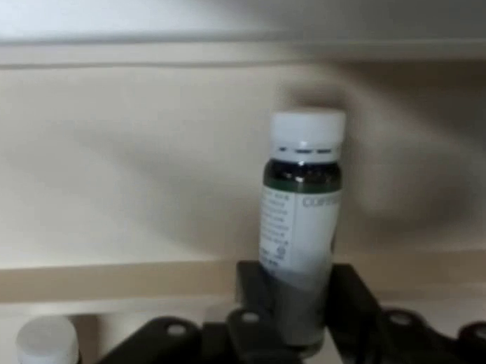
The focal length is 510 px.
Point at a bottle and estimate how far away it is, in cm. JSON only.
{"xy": [303, 175], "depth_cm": 15.1}
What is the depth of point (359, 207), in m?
0.21
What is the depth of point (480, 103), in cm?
19.5
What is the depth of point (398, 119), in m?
0.20
